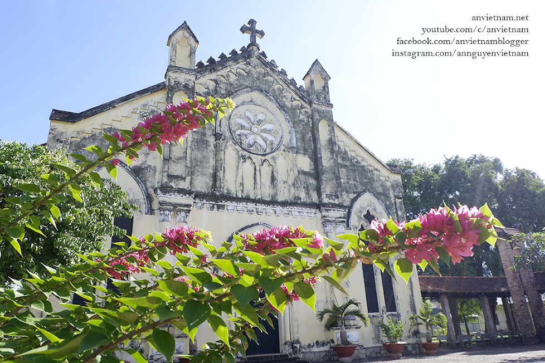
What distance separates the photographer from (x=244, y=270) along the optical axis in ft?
4.17

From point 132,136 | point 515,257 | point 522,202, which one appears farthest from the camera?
point 522,202

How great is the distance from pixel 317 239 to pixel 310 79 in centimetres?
1450

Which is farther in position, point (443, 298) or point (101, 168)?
point (443, 298)

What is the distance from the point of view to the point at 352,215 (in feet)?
43.7

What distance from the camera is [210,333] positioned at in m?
9.86

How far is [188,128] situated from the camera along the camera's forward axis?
227cm

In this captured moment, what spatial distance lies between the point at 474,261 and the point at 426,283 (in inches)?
499

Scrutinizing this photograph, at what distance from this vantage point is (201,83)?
494 inches

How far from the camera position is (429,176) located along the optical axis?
94.0 ft

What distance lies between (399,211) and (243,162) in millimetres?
7007

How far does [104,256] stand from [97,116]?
33.1 feet

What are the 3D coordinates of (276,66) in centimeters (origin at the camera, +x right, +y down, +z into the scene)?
(15, -484, 1452)

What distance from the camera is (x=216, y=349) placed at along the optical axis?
2.11 metres

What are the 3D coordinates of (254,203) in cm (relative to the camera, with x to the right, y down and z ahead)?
(-60, 76, 1188)

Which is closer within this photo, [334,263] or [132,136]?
[334,263]

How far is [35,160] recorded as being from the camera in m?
6.19

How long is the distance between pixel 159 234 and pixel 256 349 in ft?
31.9

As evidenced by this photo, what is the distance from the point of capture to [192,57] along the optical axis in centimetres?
1246

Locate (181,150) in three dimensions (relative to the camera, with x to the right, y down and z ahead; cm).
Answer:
(-295, -103, 1126)

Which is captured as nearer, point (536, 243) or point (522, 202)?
point (536, 243)

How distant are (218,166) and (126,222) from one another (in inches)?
134

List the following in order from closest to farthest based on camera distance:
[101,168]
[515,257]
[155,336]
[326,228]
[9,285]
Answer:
[155,336] < [9,285] < [101,168] < [326,228] < [515,257]
